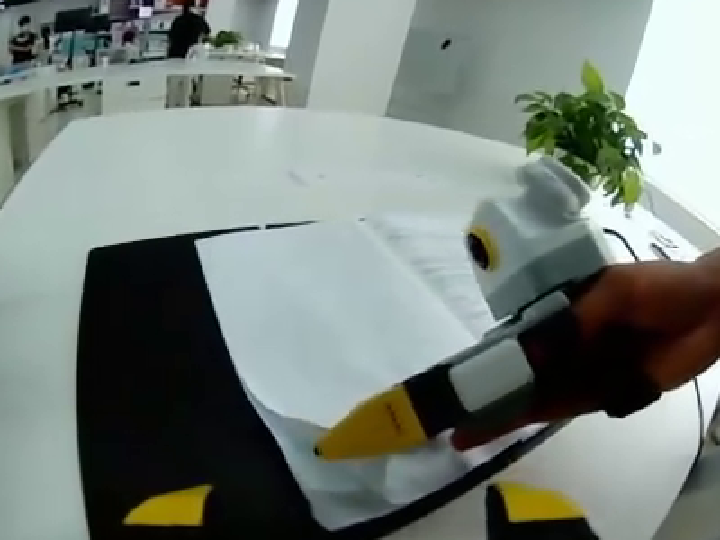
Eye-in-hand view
[request] Roughly how far is the page seen at (333, 319) from the spot at (254, 211) in the actual scene? Answer in centimetres. Reply in plain English.
[reply] I'd say 20.0 cm.
[request] The spot at (166, 166) — depth? Answer in centimetres. Reply in plain English.
[reply] Around 50.6 cm.
[request] The spot at (65, 395) — depth? Answer in centimetres. Reply in plain English.
[reply] Roughly 17.8 cm.
